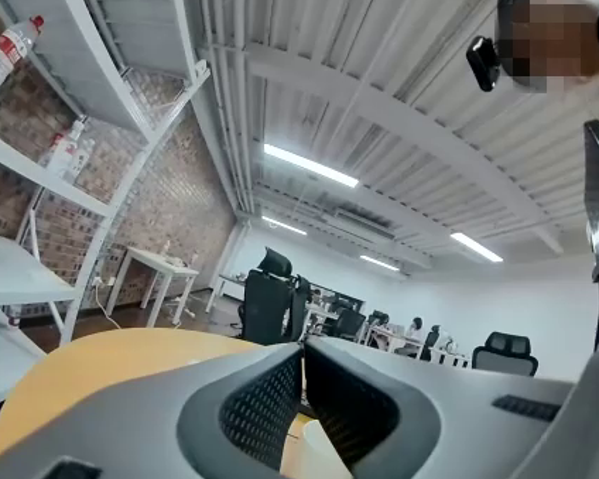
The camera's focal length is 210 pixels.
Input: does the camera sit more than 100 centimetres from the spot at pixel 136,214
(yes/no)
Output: yes
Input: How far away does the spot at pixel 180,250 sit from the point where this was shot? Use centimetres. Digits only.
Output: 297.3
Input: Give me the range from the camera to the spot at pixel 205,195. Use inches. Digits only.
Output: 123.2
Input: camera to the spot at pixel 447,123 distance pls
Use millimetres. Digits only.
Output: 1676
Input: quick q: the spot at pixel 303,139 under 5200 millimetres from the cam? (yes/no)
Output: yes
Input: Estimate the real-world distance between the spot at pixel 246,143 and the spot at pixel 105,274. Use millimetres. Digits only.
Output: 2154
